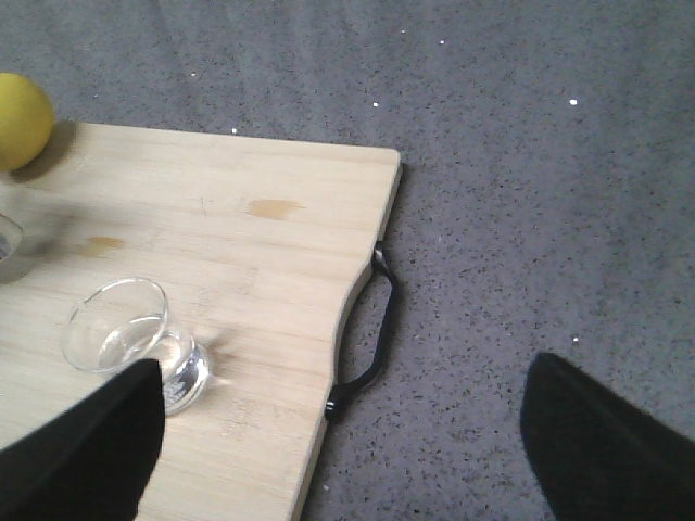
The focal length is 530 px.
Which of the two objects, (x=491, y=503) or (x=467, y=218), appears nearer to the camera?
(x=491, y=503)

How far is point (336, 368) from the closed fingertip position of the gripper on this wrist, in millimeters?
170

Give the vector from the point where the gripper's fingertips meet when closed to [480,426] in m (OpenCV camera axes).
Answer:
(0.063, 0.056, 0.147)

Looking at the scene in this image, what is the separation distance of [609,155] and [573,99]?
0.067 meters

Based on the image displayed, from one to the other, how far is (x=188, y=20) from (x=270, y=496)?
1.663 ft

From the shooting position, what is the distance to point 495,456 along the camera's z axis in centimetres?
25.5

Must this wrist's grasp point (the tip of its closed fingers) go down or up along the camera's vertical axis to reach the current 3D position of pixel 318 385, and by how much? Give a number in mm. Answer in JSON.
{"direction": "down", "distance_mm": 38}

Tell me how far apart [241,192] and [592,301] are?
0.764 ft

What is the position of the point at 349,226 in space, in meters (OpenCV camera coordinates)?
(-0.002, -0.014, 0.337)

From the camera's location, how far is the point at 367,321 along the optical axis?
0.311 m

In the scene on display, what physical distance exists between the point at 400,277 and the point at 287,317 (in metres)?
0.075

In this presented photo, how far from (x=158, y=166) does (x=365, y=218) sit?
0.169 meters

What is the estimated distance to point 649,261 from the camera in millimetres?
312

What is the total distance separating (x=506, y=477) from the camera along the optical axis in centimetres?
24.9

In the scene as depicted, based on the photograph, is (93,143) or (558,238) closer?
(558,238)

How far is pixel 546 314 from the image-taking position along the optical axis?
0.299m

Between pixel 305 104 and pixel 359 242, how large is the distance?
179 mm

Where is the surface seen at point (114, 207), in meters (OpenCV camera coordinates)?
(-0.167, -0.029, 0.376)

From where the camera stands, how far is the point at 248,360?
285mm

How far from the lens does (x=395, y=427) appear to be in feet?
0.886

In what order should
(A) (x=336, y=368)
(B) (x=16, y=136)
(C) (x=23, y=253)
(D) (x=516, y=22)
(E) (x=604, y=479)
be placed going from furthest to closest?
(D) (x=516, y=22) → (B) (x=16, y=136) → (C) (x=23, y=253) → (A) (x=336, y=368) → (E) (x=604, y=479)

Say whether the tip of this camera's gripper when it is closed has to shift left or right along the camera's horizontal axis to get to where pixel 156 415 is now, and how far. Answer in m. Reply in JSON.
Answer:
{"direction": "left", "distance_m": 0.039}

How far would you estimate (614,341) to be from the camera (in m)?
0.284

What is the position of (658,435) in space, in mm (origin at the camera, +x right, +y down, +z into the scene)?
(46, 28, 81)

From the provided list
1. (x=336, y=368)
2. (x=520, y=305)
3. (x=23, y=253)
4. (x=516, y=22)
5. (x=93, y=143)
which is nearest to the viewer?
(x=336, y=368)

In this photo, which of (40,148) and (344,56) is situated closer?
(40,148)

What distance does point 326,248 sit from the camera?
1.074ft
